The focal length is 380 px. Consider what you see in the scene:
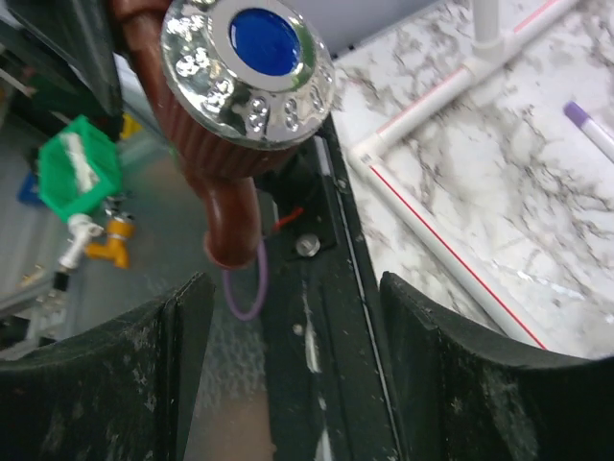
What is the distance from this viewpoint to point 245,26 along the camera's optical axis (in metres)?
0.073

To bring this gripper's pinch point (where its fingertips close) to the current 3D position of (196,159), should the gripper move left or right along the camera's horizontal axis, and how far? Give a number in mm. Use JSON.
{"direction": "left", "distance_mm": 21}

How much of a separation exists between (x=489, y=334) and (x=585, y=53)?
47.7 centimetres

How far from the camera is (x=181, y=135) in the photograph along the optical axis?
0.269ft

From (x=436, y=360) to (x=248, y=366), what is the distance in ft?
1.240

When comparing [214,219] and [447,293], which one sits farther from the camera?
[447,293]

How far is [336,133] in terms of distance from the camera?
1.736 ft

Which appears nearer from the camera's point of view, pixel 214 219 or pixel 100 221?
pixel 214 219

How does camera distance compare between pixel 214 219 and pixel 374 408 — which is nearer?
pixel 214 219

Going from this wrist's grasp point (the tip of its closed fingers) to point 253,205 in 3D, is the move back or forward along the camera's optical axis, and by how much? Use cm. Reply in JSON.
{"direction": "back", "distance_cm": 2.9}

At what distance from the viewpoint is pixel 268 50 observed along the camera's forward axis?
0.074 metres

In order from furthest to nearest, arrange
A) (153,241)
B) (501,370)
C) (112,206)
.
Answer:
(112,206), (153,241), (501,370)

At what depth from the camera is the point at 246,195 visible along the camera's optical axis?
0.379 ft

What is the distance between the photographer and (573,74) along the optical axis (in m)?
0.407

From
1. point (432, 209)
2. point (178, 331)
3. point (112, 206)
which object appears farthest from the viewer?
point (112, 206)

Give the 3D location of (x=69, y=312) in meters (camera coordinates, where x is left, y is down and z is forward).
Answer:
(0.400, 0.132, 0.619)

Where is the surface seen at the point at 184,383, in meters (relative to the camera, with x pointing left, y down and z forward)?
(0.038, 0.046, 0.114)

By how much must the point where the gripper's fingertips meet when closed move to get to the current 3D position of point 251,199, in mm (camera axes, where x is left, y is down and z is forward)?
(12, -30, -31)

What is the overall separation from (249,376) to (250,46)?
402 millimetres

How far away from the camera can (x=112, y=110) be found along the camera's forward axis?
11.3cm

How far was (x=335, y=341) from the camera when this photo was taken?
39.4cm

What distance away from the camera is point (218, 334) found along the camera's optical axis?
0.465m

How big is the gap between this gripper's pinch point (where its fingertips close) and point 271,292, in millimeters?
312

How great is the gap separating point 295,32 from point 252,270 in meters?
0.422

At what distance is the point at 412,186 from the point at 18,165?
2.615 metres

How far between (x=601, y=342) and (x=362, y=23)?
557mm

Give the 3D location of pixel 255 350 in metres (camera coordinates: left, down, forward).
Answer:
(0.062, 0.134, 0.431)
